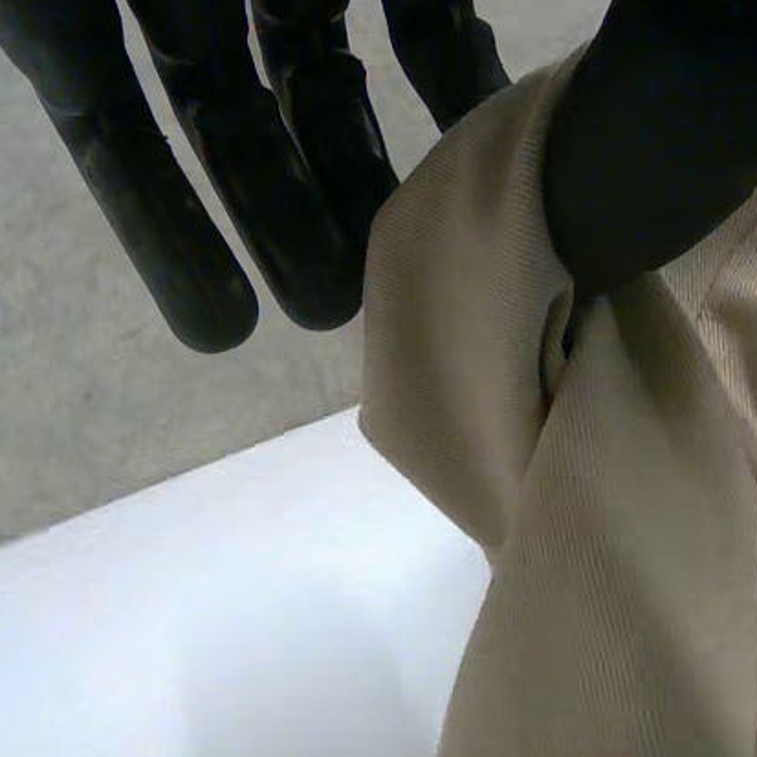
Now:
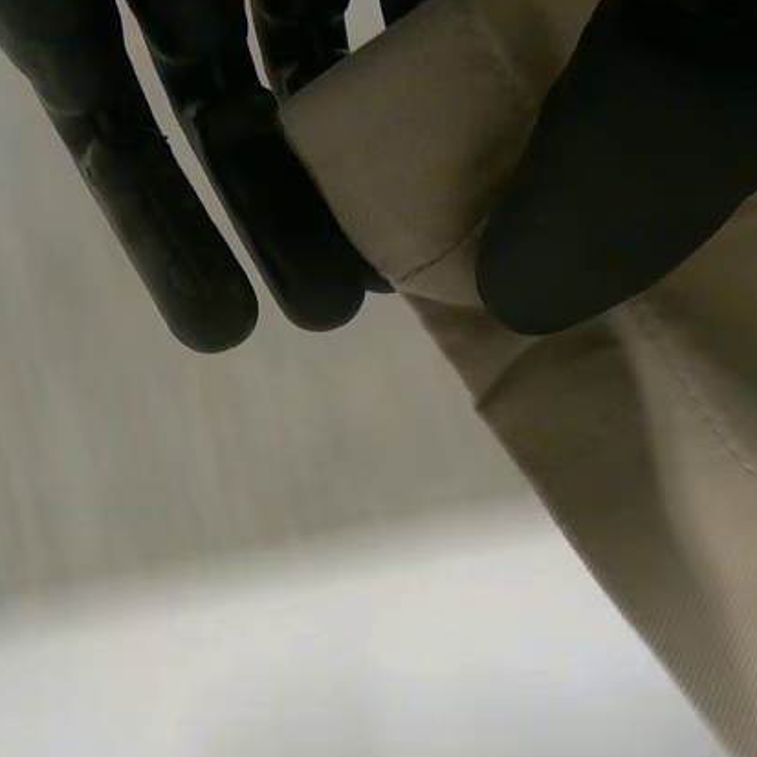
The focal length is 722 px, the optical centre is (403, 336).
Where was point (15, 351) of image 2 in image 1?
out of view
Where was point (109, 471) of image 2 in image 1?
out of view
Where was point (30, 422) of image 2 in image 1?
out of view
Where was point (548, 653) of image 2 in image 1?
[284, 563]
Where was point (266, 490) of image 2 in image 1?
[32, 466]
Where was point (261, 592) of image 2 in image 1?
[39, 562]
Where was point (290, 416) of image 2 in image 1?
[41, 395]
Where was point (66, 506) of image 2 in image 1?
out of view
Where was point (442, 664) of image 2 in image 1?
[196, 591]
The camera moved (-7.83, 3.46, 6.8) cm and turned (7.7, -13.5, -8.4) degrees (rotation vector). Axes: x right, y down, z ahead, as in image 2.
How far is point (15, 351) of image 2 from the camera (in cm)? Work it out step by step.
Match in image 1: out of view, so can't triangulate
Depth ≈ 56.7 cm
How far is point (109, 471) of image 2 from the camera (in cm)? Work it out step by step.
Match in image 1: out of view, so can't triangulate
Depth ≈ 58.7 cm
